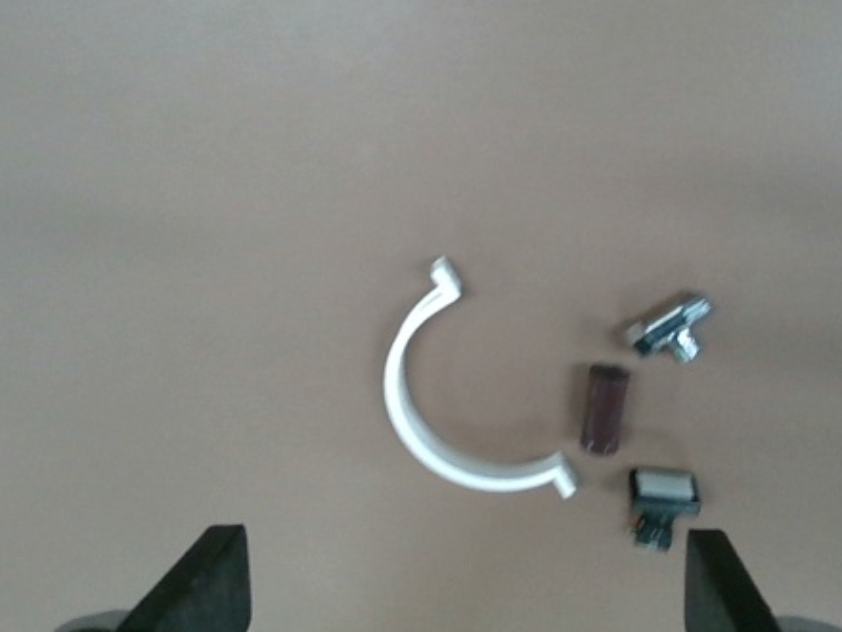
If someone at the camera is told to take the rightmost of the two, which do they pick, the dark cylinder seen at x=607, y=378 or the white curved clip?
the dark cylinder
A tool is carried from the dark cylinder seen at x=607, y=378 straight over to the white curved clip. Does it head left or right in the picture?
left
